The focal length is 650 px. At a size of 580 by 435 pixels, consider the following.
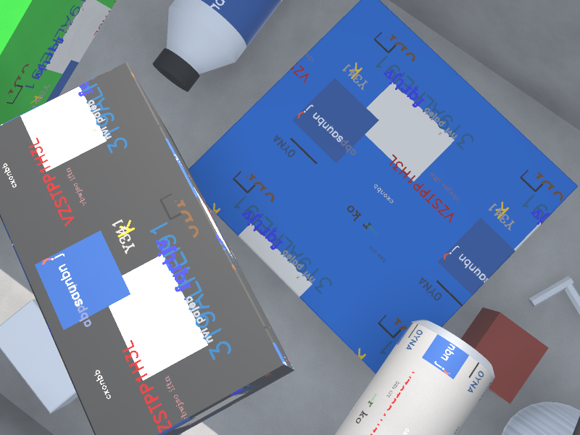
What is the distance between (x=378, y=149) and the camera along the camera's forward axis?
0.396 m

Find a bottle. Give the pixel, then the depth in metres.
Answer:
[209,35], 0.419 metres

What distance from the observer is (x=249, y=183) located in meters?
0.395

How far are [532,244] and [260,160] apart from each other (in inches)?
8.04

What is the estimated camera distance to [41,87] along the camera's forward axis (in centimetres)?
37.0

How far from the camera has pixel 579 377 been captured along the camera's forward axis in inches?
17.48

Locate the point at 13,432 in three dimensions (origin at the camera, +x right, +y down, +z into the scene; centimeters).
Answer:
(-17.7, 13.8, 41.4)

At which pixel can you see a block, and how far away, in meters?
(504, 351), 0.414 meters

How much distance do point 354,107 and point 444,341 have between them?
15.2 cm

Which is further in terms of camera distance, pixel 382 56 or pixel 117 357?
pixel 382 56

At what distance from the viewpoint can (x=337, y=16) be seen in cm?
47.2

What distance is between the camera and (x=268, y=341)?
27.3 cm

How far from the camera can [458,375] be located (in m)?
0.332

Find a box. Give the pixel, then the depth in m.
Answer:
(378, 183), 0.394 m

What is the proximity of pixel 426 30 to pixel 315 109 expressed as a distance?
129 millimetres

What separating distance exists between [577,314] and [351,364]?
160 mm

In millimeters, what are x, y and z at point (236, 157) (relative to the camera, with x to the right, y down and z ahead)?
(-33, -37, 397)

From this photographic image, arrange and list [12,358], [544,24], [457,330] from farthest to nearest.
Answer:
[457,330] → [12,358] → [544,24]

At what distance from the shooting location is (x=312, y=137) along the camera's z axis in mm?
397

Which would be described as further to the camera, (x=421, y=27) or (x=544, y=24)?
(x=421, y=27)
